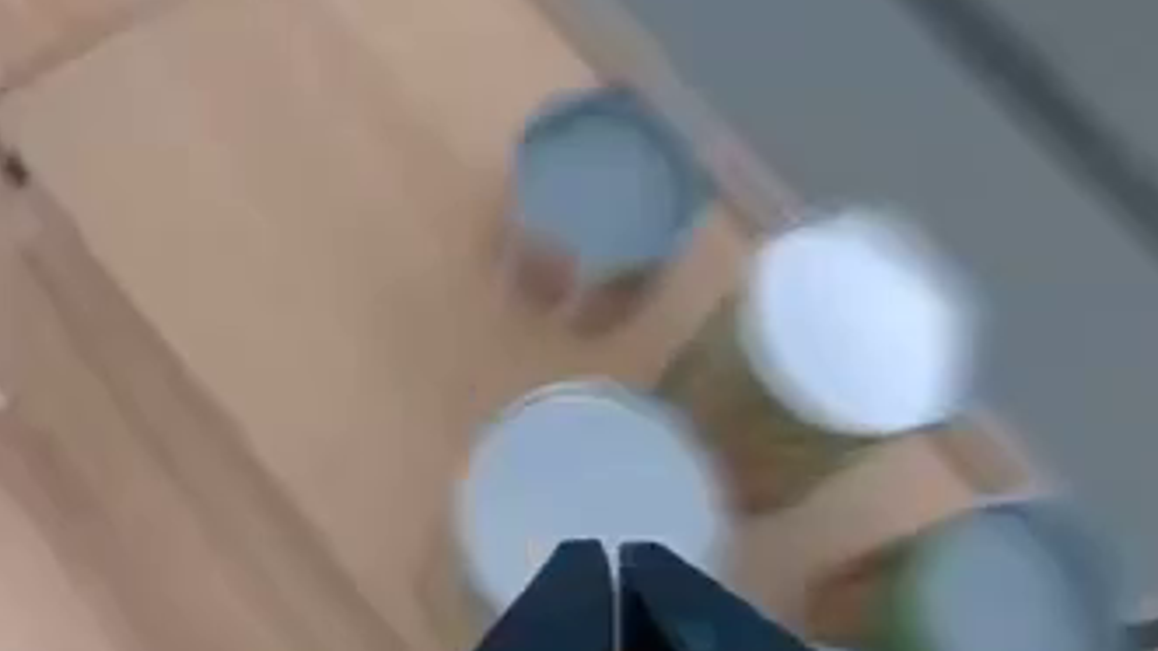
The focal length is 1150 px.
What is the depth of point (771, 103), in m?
1.542
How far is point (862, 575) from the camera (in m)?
0.349
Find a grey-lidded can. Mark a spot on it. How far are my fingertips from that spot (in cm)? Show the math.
Where the fingertips would meet: pixel (630, 583), depth ≈ 10.9 cm
Grey-lidded can: pixel (606, 183), depth ≈ 36.4 cm
Forward = object depth - fingertip depth = 36.4 - 10.9 = 25.5 cm
Right of the fingertips ≈ 1.7 cm
Down from the fingertips ≈ -8.3 cm
Total distance = √(forward² + right² + down²) = √(25.5² + 1.7² + (-8.3)²) = 26.9 cm
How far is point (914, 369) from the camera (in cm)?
31.4
